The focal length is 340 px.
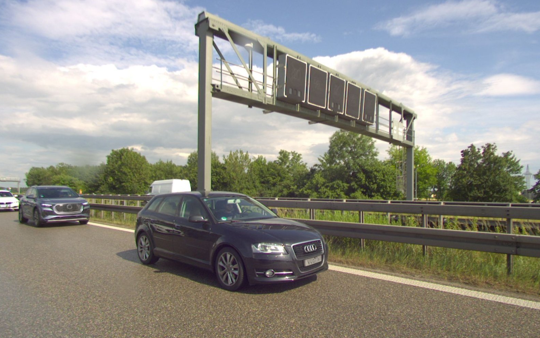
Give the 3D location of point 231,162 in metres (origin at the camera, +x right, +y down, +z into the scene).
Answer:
(-5.70, -1.00, 50.86)

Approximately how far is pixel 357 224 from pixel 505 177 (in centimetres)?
3862

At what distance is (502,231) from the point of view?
623 centimetres

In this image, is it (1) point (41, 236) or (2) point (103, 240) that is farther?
(1) point (41, 236)

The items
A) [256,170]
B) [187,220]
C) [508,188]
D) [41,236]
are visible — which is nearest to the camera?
[187,220]

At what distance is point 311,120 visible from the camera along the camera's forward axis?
1872cm

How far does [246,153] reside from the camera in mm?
51850

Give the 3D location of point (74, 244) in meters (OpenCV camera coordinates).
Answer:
(-5.25, 1.97, 9.19)

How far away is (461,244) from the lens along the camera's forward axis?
5536 mm

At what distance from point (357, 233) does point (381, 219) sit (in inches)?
45.5

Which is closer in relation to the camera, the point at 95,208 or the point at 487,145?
the point at 95,208

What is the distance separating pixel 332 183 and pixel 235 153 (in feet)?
62.2

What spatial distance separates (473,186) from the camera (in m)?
39.2

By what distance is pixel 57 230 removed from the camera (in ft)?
40.2

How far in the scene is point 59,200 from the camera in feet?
45.6

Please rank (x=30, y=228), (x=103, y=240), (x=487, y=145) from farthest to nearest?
(x=487, y=145) → (x=30, y=228) → (x=103, y=240)

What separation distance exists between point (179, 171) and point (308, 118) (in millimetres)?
49702

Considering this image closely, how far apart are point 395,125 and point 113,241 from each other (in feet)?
67.2

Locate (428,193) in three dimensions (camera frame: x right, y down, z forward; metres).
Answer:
(20.47, 3.05, 43.78)

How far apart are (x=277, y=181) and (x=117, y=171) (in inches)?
1892

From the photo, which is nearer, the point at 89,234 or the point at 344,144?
the point at 89,234

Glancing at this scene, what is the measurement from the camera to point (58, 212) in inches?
537

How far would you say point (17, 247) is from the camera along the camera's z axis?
8710mm
